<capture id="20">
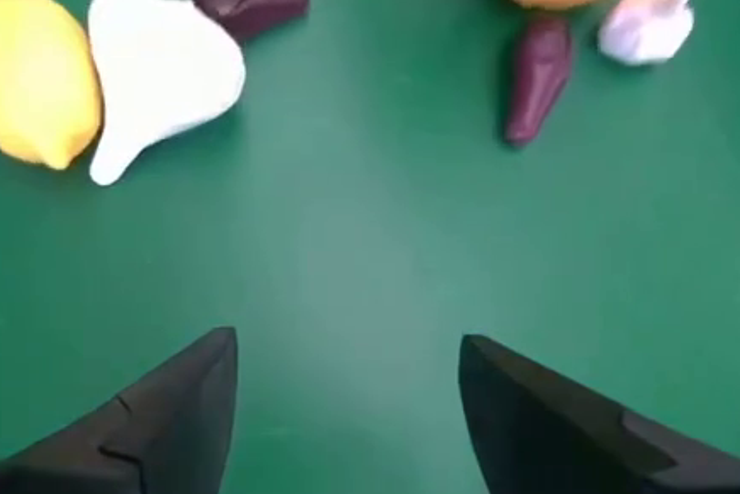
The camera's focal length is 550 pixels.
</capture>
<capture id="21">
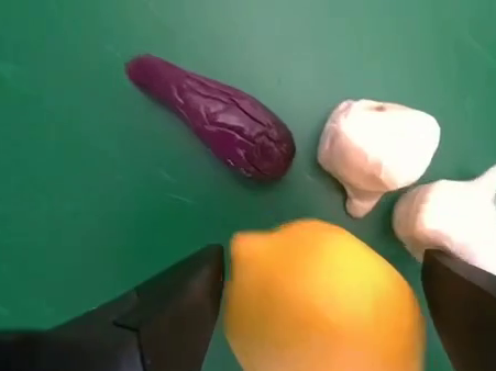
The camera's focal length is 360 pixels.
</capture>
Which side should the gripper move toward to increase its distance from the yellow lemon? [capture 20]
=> right
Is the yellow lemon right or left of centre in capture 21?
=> right
